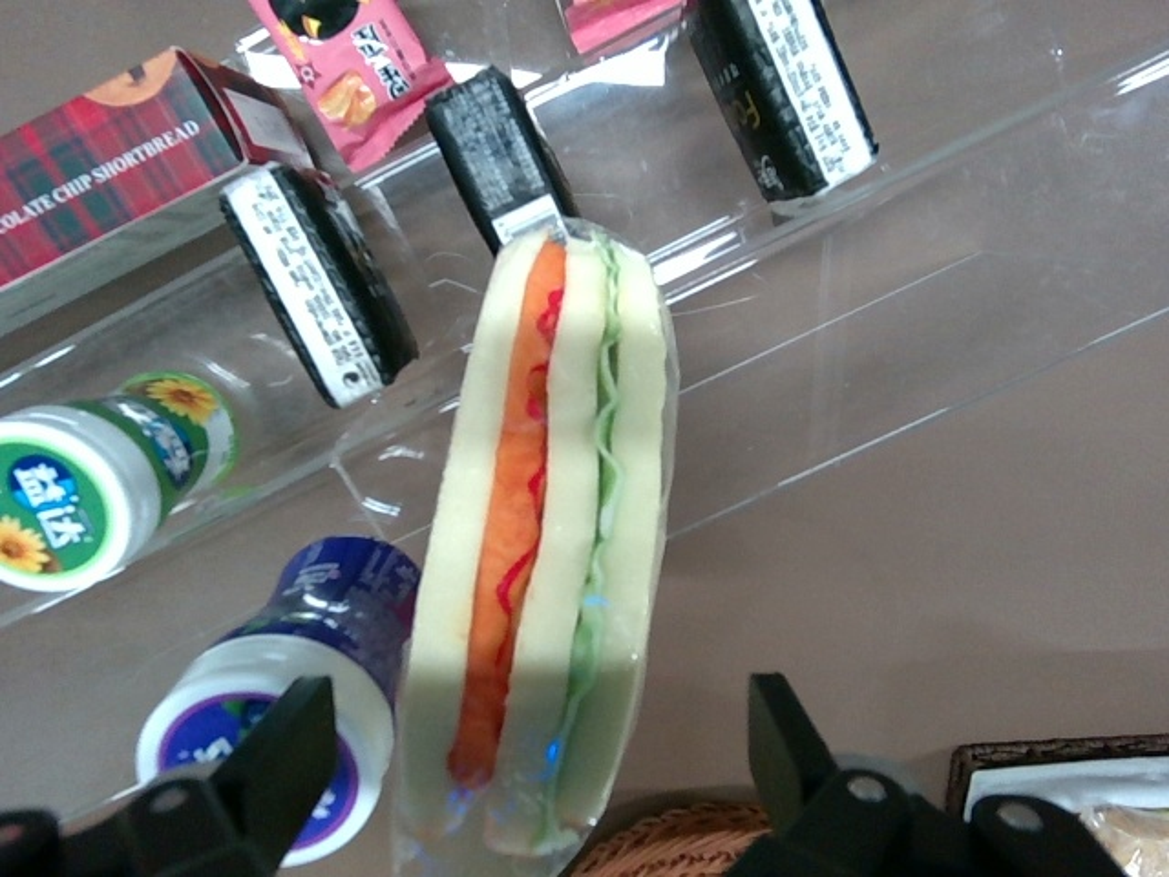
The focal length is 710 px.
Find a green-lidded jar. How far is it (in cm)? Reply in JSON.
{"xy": [95, 470], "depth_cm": 20.4}
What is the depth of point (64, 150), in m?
0.23
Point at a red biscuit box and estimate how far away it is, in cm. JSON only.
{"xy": [112, 178], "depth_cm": 23.6}
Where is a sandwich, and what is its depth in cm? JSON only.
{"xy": [525, 665], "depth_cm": 15.0}
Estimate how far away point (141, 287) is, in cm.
33.3
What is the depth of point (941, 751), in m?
0.45
